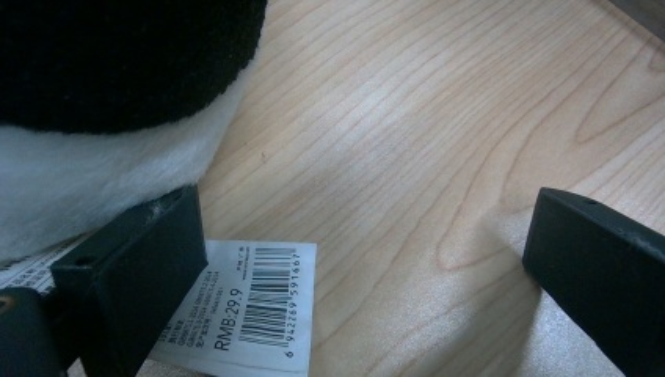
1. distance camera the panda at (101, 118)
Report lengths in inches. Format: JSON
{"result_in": 2.1}
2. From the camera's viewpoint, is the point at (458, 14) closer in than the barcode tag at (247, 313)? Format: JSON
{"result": false}
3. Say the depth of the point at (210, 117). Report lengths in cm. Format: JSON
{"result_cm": 7.4}
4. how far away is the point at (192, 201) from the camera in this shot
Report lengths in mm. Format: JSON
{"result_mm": 77}
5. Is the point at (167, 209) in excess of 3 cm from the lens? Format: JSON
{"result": true}
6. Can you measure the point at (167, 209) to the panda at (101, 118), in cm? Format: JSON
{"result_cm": 2.2}
